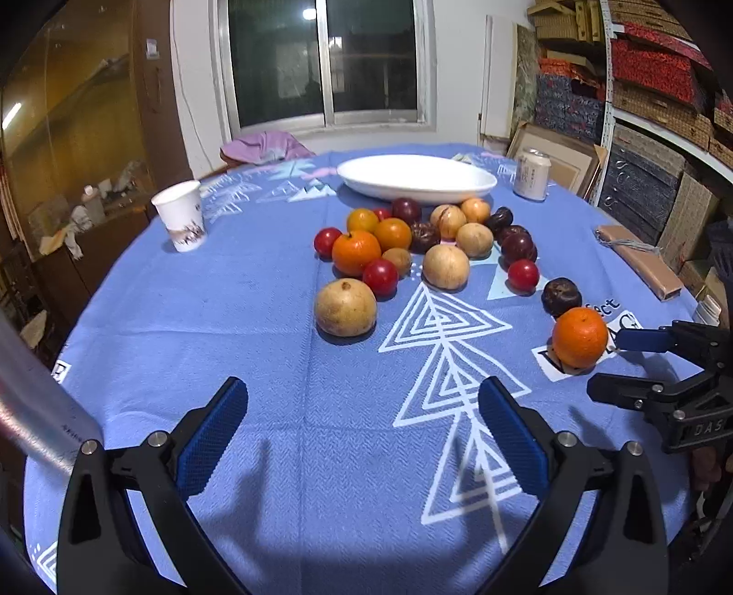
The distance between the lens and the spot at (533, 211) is 38 cm.
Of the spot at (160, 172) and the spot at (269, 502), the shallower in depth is the spot at (269, 502).
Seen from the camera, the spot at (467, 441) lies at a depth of 14 cm.
